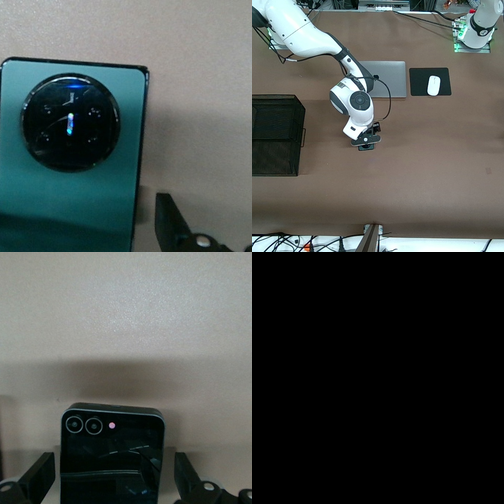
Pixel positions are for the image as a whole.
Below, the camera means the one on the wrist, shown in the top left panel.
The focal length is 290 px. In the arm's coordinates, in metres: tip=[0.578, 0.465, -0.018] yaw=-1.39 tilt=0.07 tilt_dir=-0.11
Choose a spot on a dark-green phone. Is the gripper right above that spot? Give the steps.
Dark-green phone: at (69, 169)
Spot straight below the gripper: (73, 199)
Error right in the picture ≈ 0.000 m
Error up in the picture ≈ 0.026 m
Picture right, in the arm's axes = (cos(yaw), sin(yaw)) = (cos(-1.39), sin(-1.39)) = (0.180, -0.984)
Picture up, in the arm's axes = (-sin(yaw), cos(yaw)) = (0.984, 0.180)
Move = error right × picture right + error up × picture up = 0.000 × (0.180, -0.984) + 0.026 × (0.984, 0.180) = (0.026, 0.005) m
Goal = tip + move = (0.578, 0.465) + (0.026, 0.005) = (0.604, 0.470) m
Length of the move = √(0.026² + 0.005²) = 0.026 m
Lined up (within 0.02 m)? 0.026 ≥ 0.02, so no
